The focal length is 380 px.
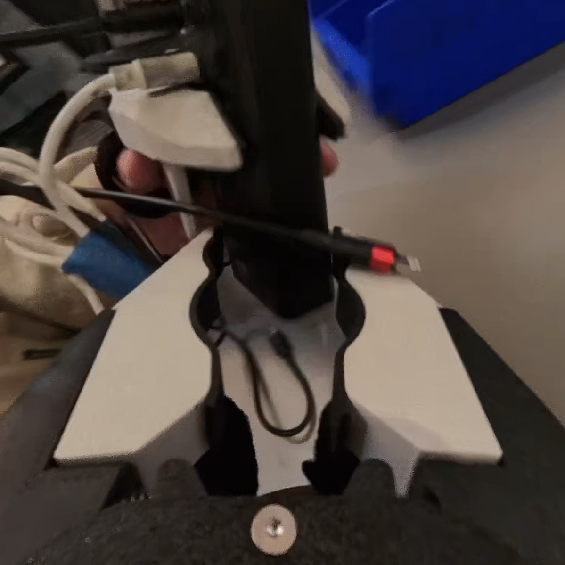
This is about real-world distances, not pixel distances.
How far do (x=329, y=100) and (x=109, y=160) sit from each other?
0.095 m

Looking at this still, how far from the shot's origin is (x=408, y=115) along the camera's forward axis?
12.08 inches

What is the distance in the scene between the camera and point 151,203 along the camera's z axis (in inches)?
5.11

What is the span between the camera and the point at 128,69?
0.336 ft

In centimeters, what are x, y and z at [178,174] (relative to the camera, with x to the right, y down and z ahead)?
(-3.5, -3.6, 12.5)

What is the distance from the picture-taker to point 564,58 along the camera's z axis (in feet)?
0.912

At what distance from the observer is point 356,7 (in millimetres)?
409

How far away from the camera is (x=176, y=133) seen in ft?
0.339

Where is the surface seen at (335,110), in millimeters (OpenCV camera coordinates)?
(16, -51, 110)

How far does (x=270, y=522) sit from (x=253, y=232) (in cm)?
8.1

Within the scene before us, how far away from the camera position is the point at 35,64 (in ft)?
2.107

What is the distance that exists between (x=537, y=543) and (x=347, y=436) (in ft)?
0.105

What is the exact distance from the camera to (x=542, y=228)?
0.217m

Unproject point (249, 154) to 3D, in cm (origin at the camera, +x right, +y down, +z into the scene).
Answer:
(-0.9, -3.6, 10.5)

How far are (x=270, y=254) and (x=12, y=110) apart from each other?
0.810 m

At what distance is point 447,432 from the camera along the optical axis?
67mm
